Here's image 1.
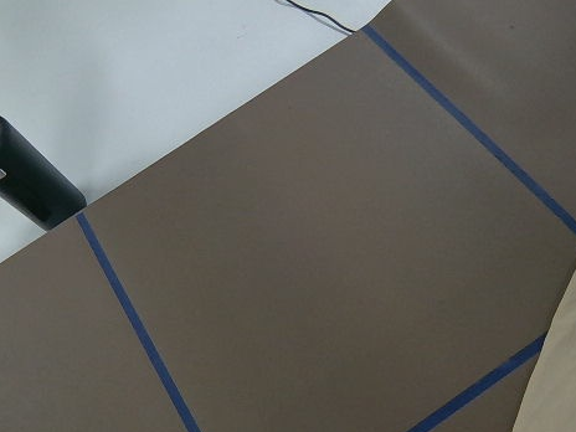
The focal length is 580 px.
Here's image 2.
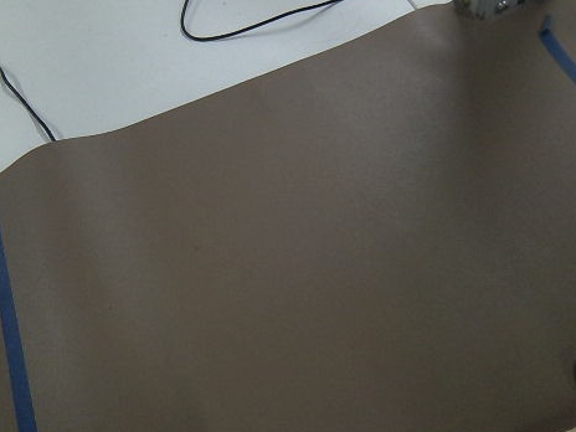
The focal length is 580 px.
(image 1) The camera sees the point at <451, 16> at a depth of 68.6cm.
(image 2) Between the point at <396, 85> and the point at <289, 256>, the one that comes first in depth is the point at <289, 256>.
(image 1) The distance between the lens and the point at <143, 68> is 88.3cm.
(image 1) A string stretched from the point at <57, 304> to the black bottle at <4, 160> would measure 17.6cm.
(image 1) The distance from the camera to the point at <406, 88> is 65.3cm.
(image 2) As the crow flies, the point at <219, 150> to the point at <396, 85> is 13.1cm.
